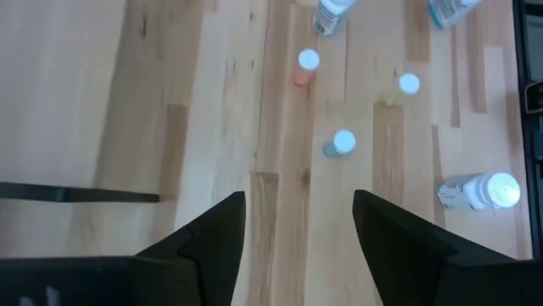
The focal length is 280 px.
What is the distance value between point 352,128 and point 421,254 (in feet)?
1.135

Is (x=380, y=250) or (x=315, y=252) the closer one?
(x=380, y=250)

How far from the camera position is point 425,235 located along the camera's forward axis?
67 mm

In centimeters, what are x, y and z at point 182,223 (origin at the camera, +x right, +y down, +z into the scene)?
(-12.0, 8.9, 35.9)

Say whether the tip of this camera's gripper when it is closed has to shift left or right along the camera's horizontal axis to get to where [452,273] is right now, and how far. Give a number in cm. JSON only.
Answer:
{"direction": "right", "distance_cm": 2.6}

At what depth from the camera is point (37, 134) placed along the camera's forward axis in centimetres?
22.1

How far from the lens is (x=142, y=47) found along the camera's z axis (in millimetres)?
394

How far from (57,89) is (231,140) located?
0.197 metres

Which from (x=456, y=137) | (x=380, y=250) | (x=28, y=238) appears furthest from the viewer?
(x=456, y=137)

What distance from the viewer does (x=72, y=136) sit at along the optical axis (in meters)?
0.223

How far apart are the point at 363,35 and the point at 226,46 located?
210mm

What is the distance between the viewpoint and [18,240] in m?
0.340

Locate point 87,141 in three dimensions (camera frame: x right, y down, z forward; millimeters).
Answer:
(-153, -12, 223)

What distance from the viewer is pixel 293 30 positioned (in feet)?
1.362

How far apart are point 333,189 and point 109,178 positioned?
30.1 centimetres

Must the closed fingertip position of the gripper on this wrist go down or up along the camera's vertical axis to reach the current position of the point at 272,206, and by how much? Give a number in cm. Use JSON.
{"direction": "down", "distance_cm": 4.9}

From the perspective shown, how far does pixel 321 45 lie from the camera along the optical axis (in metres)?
0.414

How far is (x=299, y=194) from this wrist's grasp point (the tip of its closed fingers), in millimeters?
269

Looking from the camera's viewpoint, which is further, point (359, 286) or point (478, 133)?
point (478, 133)

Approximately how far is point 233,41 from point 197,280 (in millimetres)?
401

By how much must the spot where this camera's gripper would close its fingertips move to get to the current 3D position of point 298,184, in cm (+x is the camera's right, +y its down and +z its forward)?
(2.3, 1.9, 26.8)

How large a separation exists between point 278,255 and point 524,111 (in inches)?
16.75

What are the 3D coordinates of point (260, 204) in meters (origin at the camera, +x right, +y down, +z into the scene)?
(-0.018, 0.065, 0.369)

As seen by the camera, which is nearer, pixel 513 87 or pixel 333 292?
pixel 333 292

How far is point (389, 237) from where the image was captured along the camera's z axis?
7.8 centimetres

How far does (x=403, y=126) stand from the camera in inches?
15.80

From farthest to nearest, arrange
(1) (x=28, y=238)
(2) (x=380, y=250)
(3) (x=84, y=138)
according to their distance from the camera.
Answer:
(1) (x=28, y=238)
(3) (x=84, y=138)
(2) (x=380, y=250)
